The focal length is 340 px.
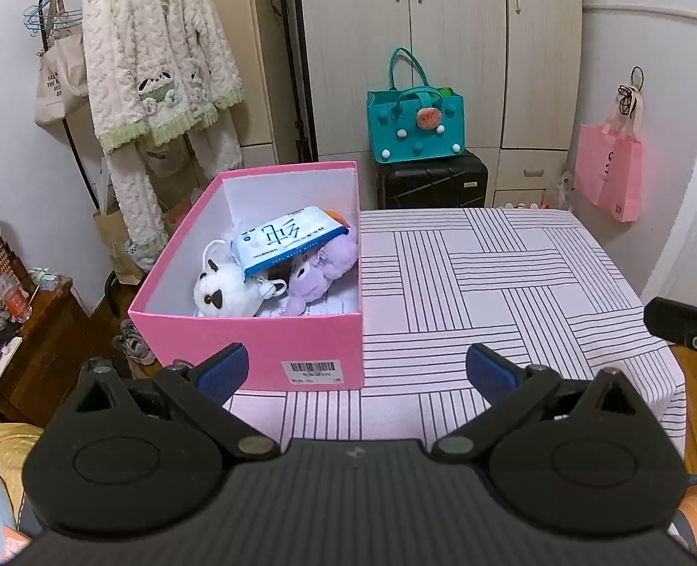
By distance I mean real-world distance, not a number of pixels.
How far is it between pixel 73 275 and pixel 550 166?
2.06 metres

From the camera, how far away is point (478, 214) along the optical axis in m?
0.54

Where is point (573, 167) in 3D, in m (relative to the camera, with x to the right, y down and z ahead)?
(0.935, -0.468, 1.129)

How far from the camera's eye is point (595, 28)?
724 mm

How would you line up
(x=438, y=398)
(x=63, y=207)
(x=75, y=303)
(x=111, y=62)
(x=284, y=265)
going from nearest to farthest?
(x=438, y=398), (x=284, y=265), (x=111, y=62), (x=75, y=303), (x=63, y=207)

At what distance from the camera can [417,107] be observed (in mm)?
884

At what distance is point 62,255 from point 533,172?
1.97 metres

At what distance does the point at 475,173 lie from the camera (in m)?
0.99

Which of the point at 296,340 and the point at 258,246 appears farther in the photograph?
the point at 258,246

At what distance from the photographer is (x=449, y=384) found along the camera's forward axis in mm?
314

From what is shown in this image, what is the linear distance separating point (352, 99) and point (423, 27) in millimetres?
354

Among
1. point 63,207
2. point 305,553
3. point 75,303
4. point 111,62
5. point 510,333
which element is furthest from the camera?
point 63,207

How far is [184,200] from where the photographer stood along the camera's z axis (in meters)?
1.13

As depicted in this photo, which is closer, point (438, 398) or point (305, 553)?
point (305, 553)

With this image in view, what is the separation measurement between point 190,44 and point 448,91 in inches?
33.35

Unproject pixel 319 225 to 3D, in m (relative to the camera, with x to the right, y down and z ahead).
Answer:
(-0.033, -0.064, 0.375)

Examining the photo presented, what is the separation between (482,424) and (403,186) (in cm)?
100.6

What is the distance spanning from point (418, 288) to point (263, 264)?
0.622 ft

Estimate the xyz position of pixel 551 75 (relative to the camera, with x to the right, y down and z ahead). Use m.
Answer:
(0.762, -0.767, 0.932)

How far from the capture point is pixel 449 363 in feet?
1.09

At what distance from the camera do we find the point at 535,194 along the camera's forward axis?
1.29 m

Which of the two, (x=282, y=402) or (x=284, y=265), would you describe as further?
(x=284, y=265)

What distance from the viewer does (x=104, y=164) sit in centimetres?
107.3
